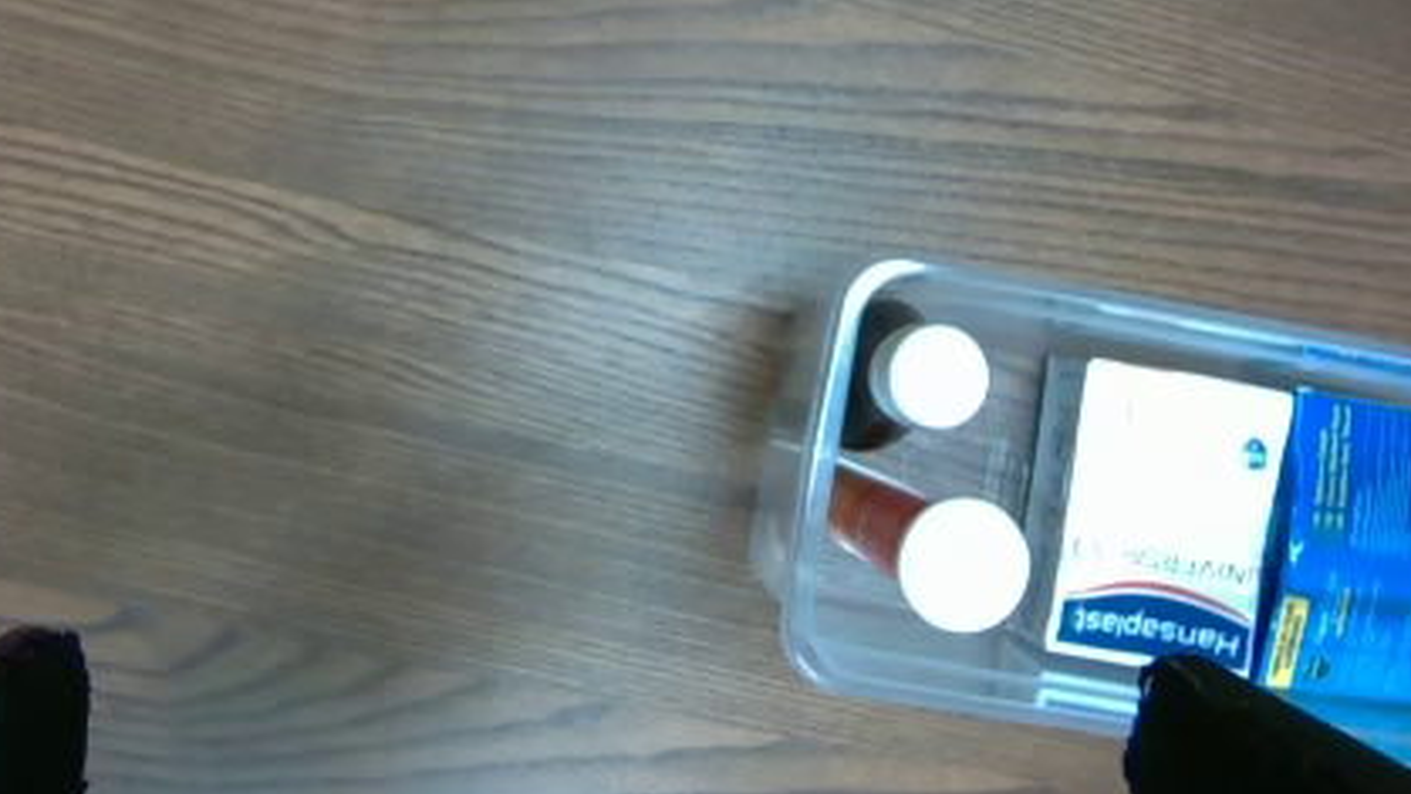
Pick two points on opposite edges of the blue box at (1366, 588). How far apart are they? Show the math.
Real size ≈ 11.0 cm
Opposite edges: (1349, 699), (1396, 405)
Apparent size = √((1396 − 1349)² + (699 − 405)²) = 298 px
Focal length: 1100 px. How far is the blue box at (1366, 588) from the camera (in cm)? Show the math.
Depth = focal length × real size / apparent size = 1100 × 11.0 / 298 = 40.6 cm
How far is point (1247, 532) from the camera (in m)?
0.396
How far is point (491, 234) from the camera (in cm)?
41.5
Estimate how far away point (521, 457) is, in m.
0.413
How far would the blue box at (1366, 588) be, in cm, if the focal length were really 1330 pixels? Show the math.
Depth = focal length × real size / apparent size = 1330 × 11.0 / 298 = 49.1 cm
